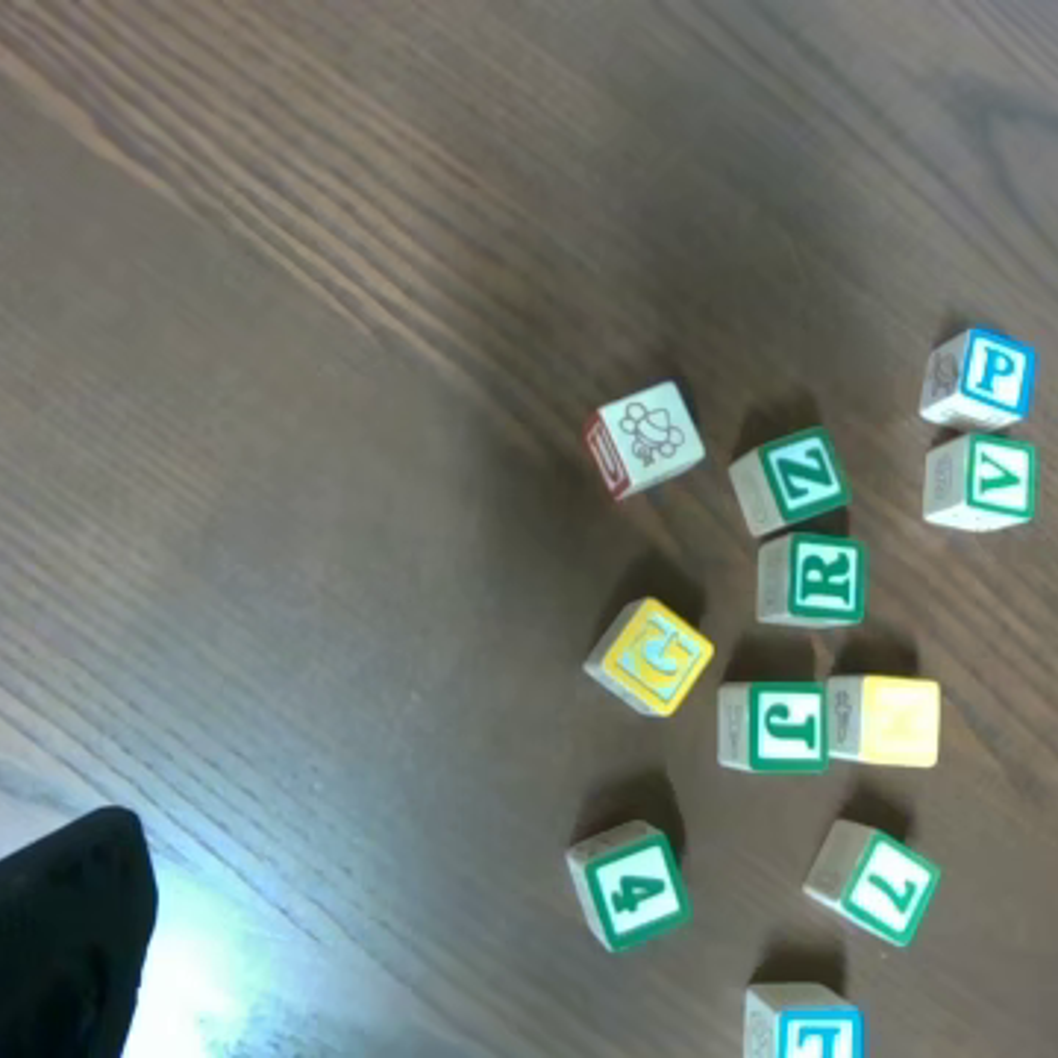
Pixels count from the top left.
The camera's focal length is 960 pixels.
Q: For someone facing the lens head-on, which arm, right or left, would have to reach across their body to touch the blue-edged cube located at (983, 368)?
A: right
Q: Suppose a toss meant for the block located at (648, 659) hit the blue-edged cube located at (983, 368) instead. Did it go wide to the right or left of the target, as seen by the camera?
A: right
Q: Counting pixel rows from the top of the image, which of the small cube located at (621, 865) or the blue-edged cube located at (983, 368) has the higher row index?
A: the small cube
